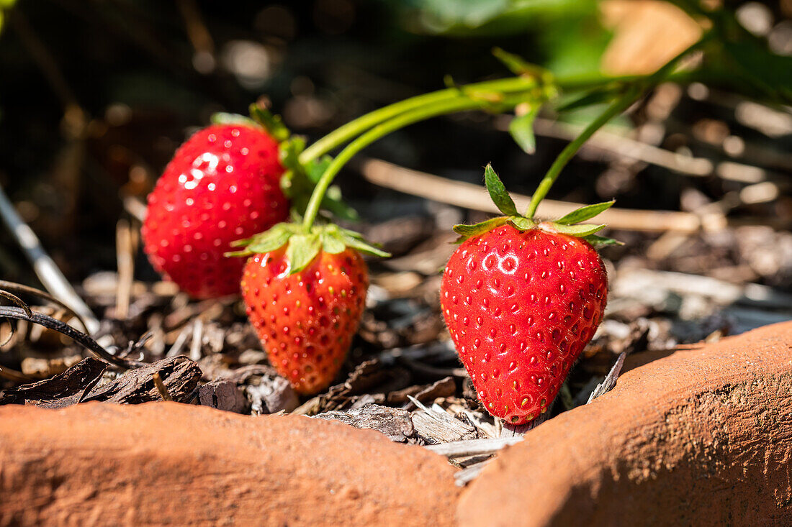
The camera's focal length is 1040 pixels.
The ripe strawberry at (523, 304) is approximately 2.7 centimeters in width.
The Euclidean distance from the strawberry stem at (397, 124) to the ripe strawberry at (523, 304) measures 5.6 centimeters.
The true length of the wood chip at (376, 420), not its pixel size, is 1.6 centimeters.
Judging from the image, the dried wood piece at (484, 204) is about 8.7 centimeters long.
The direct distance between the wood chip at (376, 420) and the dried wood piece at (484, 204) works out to 10.3 centimeters.
